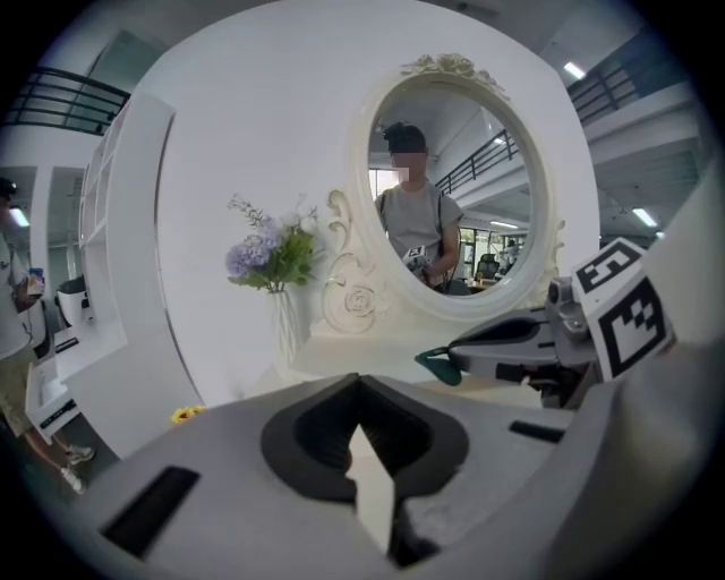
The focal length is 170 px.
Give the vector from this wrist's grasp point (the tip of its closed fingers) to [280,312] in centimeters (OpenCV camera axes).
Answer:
(-16.5, -1.0, 20.7)

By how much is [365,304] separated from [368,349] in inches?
3.79

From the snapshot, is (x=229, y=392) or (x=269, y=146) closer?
(x=269, y=146)

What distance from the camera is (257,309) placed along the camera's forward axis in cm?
47.4

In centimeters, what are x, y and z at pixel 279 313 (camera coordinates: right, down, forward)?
(-15.9, 4.6, 31.5)

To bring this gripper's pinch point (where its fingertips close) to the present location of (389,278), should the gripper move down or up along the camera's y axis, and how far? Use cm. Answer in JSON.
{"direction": "up", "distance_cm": 7.7}

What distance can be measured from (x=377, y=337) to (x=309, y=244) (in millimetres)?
252

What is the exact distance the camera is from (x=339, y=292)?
0.355 metres

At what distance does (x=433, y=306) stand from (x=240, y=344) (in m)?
0.626

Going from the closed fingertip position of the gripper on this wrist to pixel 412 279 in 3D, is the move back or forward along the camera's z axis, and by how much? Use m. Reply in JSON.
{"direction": "forward", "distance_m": 0.222}

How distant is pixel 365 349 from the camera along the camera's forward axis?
34.4 cm

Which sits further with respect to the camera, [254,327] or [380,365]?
[254,327]

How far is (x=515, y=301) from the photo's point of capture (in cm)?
32.6

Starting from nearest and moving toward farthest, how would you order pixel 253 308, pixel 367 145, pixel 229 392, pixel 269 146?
pixel 367 145
pixel 269 146
pixel 253 308
pixel 229 392

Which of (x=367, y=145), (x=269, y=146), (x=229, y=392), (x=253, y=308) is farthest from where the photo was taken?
(x=229, y=392)

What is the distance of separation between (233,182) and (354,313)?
468mm

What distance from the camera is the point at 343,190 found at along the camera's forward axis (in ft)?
0.982

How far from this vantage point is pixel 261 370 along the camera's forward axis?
53.7cm

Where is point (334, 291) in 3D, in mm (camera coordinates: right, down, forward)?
(-54, 4, 354)

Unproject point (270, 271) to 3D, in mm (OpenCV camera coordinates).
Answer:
(-162, -34, 286)

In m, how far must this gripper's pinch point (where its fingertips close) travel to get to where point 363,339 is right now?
0.275

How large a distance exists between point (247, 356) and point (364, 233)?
581 millimetres

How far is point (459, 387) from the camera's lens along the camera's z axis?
0.324 m

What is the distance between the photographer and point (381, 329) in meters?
0.374

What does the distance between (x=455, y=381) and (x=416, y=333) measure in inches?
9.24

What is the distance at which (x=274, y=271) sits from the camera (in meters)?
0.298
